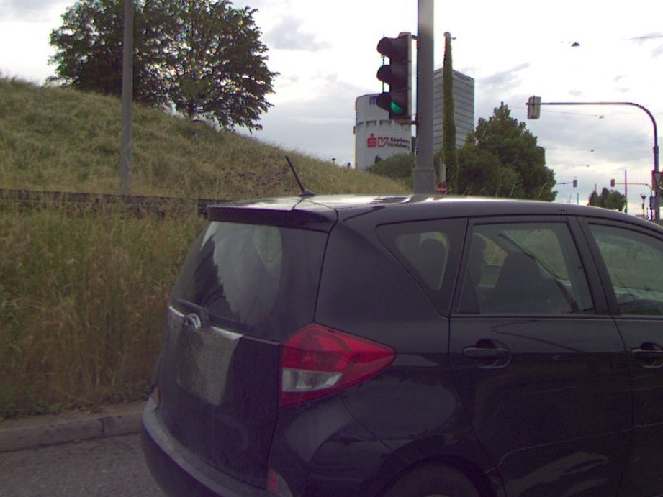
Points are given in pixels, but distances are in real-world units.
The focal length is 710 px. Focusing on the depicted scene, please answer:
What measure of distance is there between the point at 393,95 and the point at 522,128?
76446mm

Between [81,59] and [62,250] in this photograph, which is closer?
[62,250]

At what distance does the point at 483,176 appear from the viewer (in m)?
48.7

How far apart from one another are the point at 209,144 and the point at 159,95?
44.5 ft

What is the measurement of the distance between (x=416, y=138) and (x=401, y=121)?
251 mm

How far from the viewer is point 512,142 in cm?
6726

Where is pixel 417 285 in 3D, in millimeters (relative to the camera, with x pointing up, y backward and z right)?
(-188, -3866, 454)

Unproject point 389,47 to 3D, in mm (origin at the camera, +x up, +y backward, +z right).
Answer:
(1948, -7098, 578)

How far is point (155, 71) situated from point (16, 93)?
42.7ft

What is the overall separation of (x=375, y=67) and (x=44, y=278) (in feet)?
12.1

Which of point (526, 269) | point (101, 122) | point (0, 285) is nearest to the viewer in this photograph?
point (526, 269)

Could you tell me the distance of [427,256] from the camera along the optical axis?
382 cm

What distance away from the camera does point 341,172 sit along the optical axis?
39.4 meters

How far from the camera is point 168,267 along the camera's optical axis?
3306 mm

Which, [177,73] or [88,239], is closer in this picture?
[88,239]

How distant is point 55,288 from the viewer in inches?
239

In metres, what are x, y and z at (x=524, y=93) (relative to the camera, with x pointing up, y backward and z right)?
(6.73, -32.51, 8.63)

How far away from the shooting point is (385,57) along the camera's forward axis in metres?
7.12

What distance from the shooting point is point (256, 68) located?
42.0m

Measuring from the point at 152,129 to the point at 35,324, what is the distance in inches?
1136

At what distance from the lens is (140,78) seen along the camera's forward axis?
43.9m

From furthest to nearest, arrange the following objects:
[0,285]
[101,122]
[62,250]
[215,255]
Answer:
[101,122] > [62,250] > [0,285] > [215,255]

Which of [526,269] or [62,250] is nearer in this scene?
[526,269]
